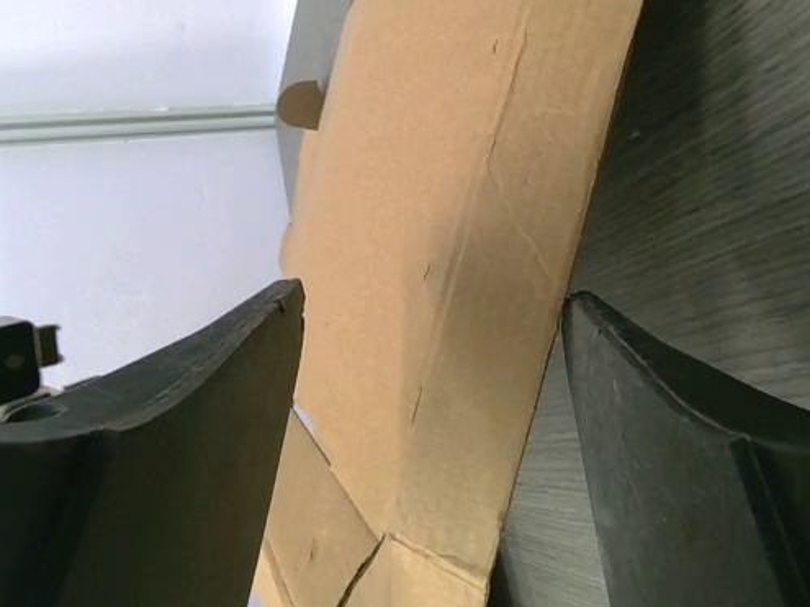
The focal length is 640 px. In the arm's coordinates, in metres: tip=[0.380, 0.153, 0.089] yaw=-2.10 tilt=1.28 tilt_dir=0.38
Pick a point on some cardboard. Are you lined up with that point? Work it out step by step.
Cardboard: at (449, 164)
Spot straight below the gripper: (456, 296)
Offset right in the image ≈ -0.033 m
Offset up in the image ≈ 0.026 m
Image right, in the arm's axes = (cos(yaw), sin(yaw)) = (cos(-2.10), sin(-2.10)) = (-0.505, -0.863)
Image up, in the arm's axes = (-sin(yaw), cos(yaw)) = (0.863, -0.505)
Move = offset right · image right + offset up · image up = -0.033 · (-0.505, -0.863) + 0.026 · (0.863, -0.505) = (0.039, 0.015) m
Target = tip + move = (0.380, 0.153) + (0.039, 0.015) = (0.419, 0.168) m
Length of the move = √(0.039² + 0.015²) = 0.042 m
Lined up (within 0.02 m)? 0.042 ≥ 0.02, so no
